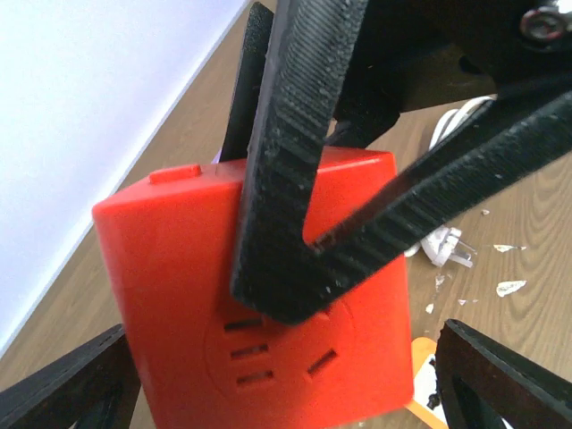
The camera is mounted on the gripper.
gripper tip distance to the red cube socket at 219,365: 1.1 inches
